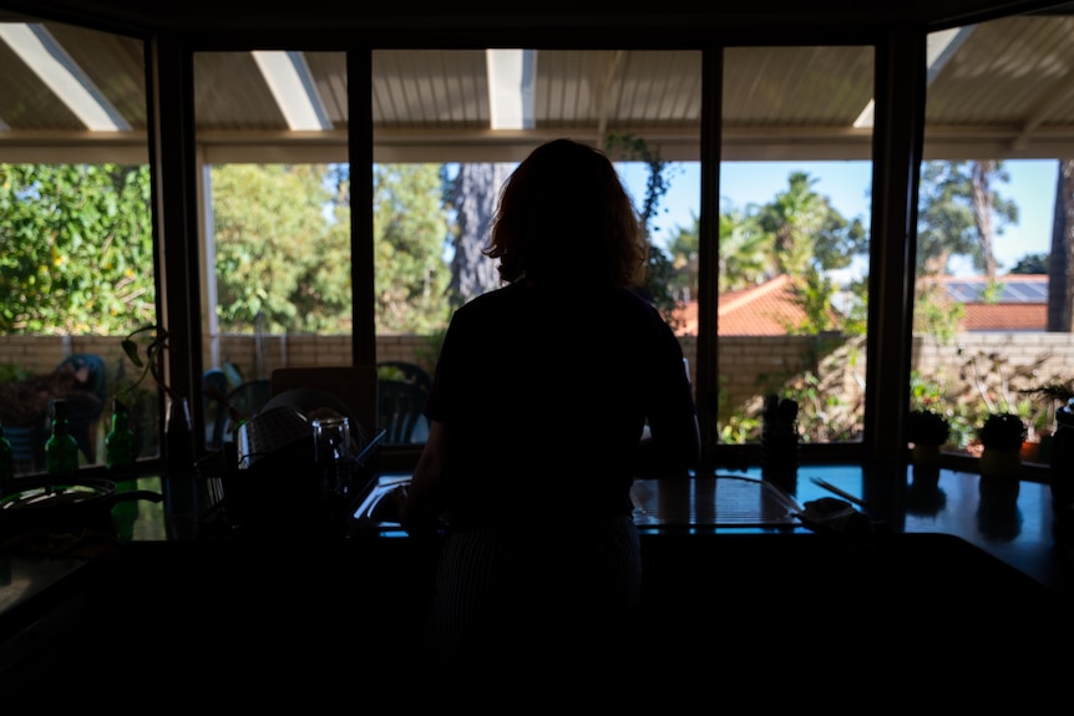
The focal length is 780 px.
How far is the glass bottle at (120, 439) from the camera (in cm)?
219.1
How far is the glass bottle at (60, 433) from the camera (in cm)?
207.0
